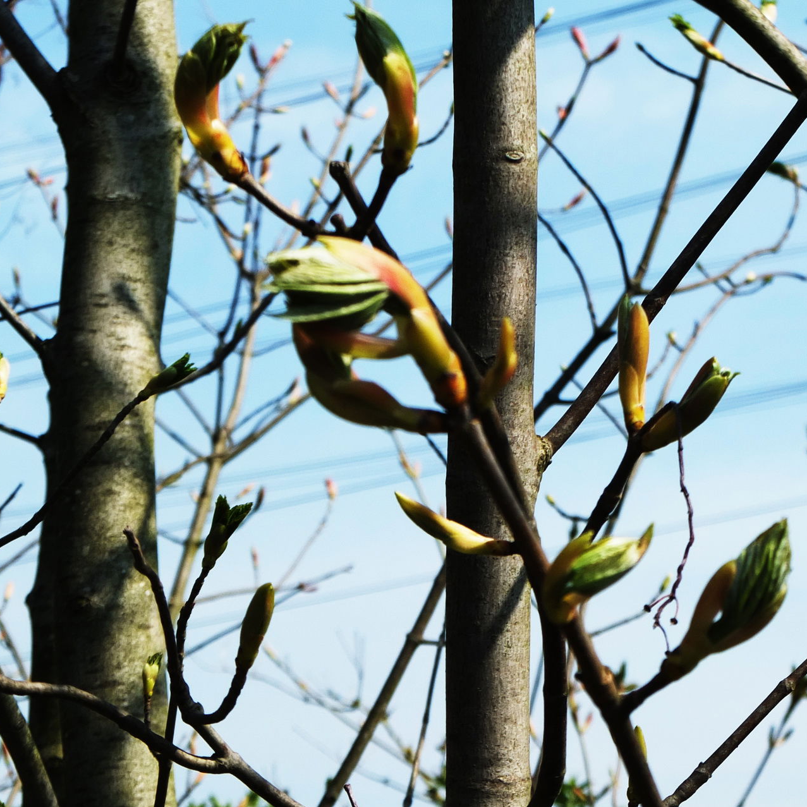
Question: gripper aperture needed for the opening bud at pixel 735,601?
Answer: Approximately 1.8 cm.

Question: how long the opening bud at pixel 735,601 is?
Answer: Approximately 4.7 cm.

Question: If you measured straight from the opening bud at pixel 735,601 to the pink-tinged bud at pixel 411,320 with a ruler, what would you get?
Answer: Approximately 10.3 cm.

